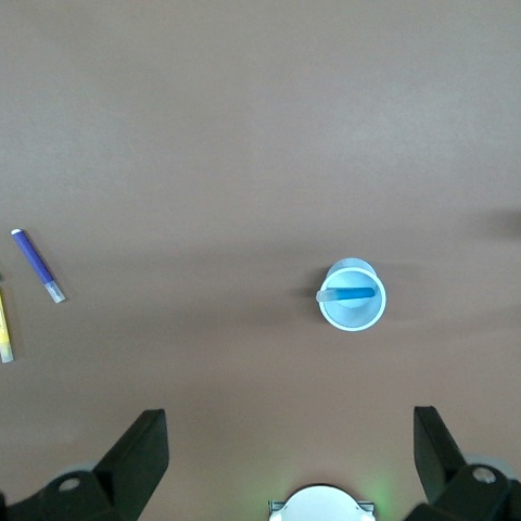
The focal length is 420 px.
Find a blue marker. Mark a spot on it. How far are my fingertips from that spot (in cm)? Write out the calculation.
Where the fingertips would meet: at (290, 415), depth ~ 16.4 cm
Blue marker: at (20, 238), depth ~ 66.5 cm
Ahead = object depth - fingertip depth = 66.5 - 16.4 = 50.1 cm
Right of the fingertips ~ -46.6 cm
Down from the fingertips ~ -9.8 cm
Distance = sqrt(ahead**2 + right**2 + down**2) = sqrt(50.1**2 + (-46.6)**2 + (-9.8)**2) = 69.1 cm
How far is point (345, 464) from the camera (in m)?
0.727
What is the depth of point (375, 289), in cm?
61.6
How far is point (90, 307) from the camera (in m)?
0.693
